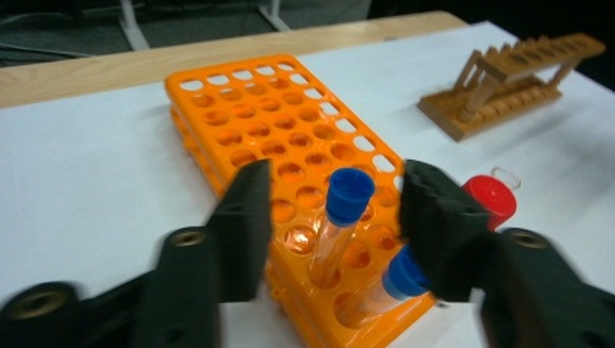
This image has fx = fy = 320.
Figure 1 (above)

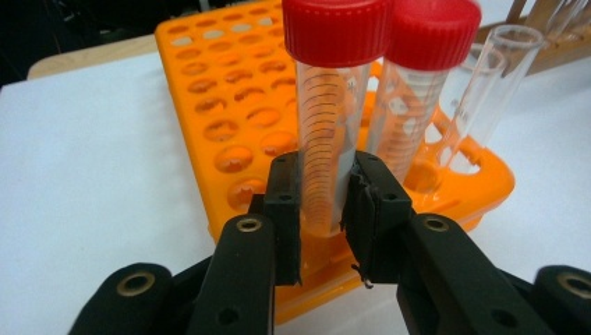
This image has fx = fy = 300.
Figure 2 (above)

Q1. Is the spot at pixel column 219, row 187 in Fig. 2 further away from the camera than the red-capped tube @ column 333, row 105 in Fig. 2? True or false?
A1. True.

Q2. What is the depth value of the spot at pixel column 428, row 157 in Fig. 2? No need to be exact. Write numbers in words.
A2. Thirteen centimetres.

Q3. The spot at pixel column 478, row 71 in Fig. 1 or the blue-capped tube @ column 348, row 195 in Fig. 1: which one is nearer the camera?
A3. The blue-capped tube @ column 348, row 195 in Fig. 1.

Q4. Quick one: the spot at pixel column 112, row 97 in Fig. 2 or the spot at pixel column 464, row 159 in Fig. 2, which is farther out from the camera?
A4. The spot at pixel column 112, row 97 in Fig. 2.

